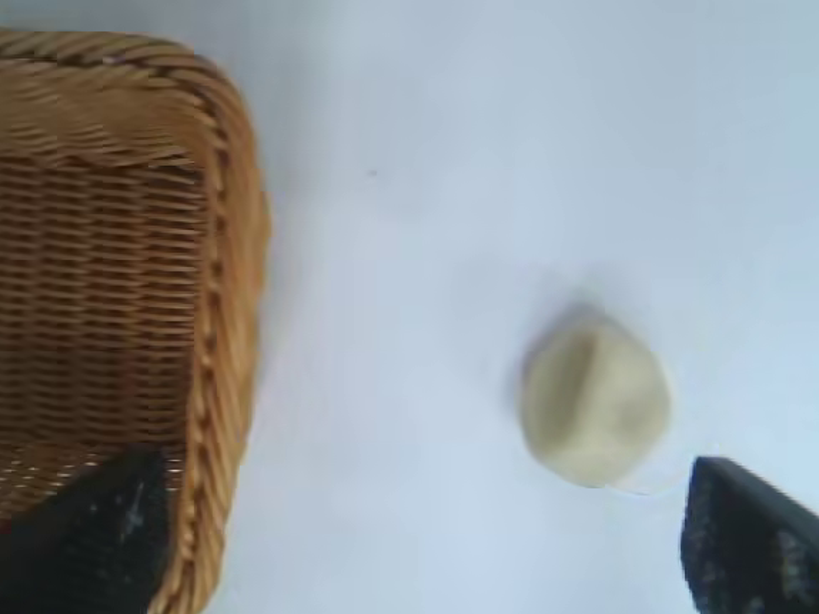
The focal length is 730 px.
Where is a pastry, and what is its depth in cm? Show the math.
Location: (594, 400)
Edge pixels: (537, 458), (646, 348)
Span in pixels = √((646 - 537)² + (458 - 348)²) = 155 px
Physical span ≈ 6.3 cm
Depth = focal length · physical span / span in pixels = 730 · 6.3 / 155 = 29.7 cm
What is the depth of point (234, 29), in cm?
30.1
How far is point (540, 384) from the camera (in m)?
0.302
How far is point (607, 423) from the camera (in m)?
0.285
